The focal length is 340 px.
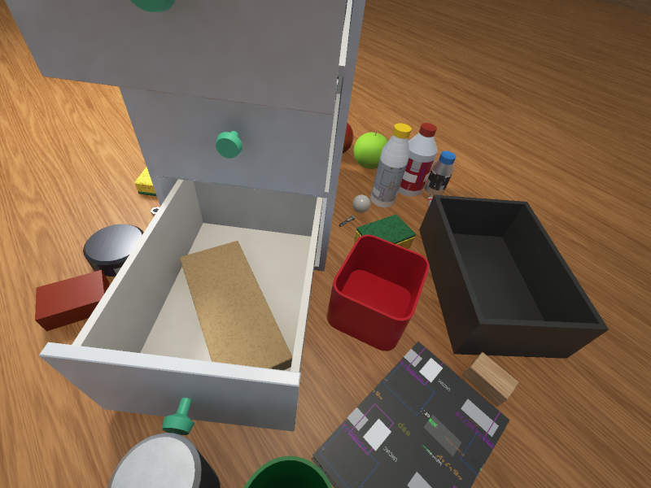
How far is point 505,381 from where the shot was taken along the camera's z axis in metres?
0.424

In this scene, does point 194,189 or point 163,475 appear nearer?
point 163,475

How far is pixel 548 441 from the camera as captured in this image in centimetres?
40.9

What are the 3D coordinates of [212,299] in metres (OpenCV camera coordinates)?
(-0.152, 0.075, 0.452)

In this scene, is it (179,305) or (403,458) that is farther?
(179,305)

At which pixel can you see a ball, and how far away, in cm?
(361, 203), 63.6 cm

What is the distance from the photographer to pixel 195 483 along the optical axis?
0.826 feet

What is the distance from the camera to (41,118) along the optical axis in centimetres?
78.0

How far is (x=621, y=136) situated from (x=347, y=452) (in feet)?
4.019

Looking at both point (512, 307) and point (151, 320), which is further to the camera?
point (512, 307)

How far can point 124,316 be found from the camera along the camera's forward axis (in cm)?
37.6

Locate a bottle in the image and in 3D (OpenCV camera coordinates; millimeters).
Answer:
(419, 160), at (182, -162, 650)

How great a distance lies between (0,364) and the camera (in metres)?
0.408

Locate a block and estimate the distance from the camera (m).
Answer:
(490, 379), 0.424 m

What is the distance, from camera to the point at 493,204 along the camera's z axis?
1.934 feet

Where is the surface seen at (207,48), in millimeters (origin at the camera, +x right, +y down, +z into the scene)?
(-79, -130, 223)

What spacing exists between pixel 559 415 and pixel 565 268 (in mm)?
200

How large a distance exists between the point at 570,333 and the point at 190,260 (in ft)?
1.723

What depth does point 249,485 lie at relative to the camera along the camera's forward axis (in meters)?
0.259

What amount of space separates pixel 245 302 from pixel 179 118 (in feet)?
0.783
